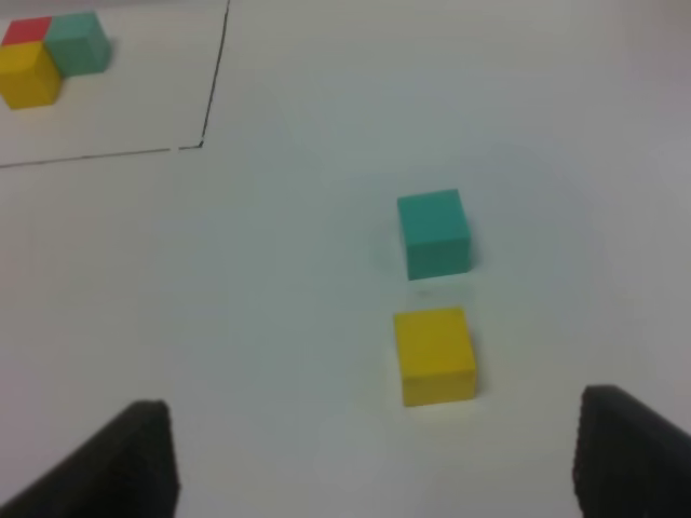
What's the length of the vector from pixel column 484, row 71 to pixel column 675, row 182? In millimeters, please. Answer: approx 166 mm
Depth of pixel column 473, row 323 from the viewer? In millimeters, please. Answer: 383 mm, roughly.
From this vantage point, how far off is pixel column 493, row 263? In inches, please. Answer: Somewhere near 16 in.
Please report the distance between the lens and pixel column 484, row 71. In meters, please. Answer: Somewhere near 0.51 m.
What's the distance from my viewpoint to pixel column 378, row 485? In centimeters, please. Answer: Roughly 33 cm.
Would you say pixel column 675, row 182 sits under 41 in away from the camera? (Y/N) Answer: Y
